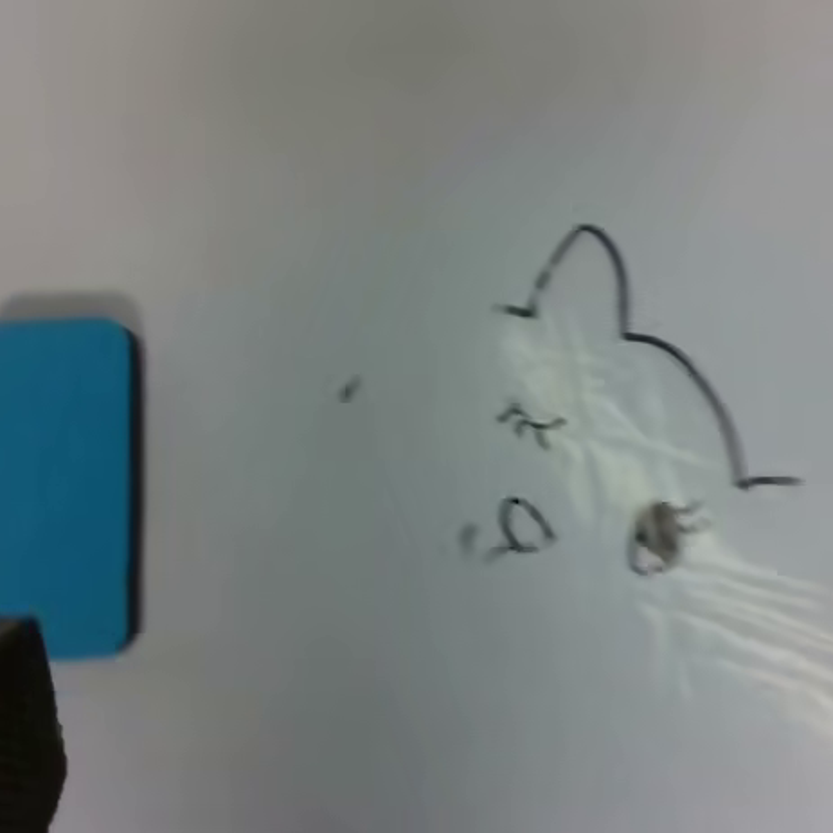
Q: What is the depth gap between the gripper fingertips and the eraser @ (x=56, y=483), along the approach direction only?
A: 21.3 centimetres
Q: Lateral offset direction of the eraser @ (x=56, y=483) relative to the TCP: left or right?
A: left
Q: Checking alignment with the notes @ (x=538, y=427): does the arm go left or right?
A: right
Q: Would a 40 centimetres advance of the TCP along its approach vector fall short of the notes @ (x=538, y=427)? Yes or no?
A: no
